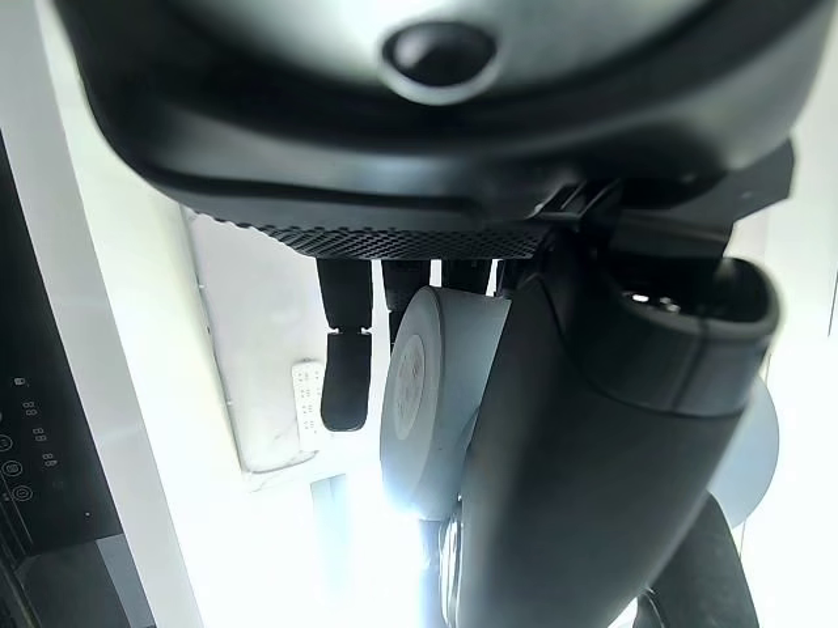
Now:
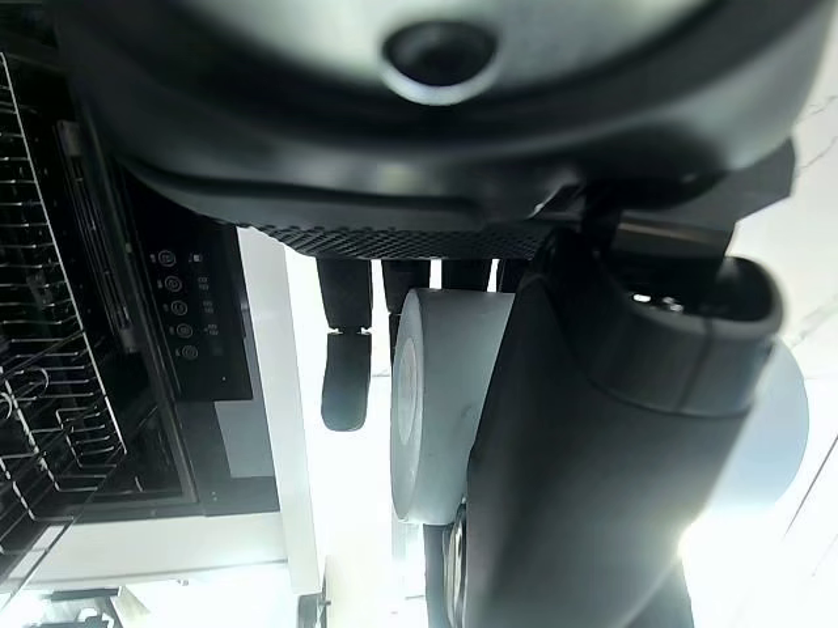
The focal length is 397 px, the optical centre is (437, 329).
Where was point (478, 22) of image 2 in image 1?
on the gripper
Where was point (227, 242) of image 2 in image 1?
[55, 354]
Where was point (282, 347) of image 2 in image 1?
[141, 463]
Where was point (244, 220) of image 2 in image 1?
on the gripper
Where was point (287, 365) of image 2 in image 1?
[152, 483]
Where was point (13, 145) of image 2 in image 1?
out of view
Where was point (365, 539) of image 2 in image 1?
out of view
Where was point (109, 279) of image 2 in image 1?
out of view
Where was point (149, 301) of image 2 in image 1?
out of view
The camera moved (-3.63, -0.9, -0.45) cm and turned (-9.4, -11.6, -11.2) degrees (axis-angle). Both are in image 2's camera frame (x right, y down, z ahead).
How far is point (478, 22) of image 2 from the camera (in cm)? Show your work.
Same point in image 1: it moves with the camera, so can't triangulate
Depth ≈ 4.2 cm
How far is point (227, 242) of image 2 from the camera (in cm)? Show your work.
Same point in image 1: (55, 354)
Lens distortion: small
Corrected for the turn = (55, 354) rotated by (9.4, 11.6, 11.2) degrees = (189, 232)
Disparity in x = 189 - 227 = -38 px
Pixels from centre = 189 - 437 = -248 px
Depth = (focal length · move right - pixels from centre · move ahead) / disparity = (397 · (-3.63) - (-248) · (-0.45)) / (-38) = (-1441.11 - 111.6) / (-38) = -1552.71 / (-38) = 40.9 cm
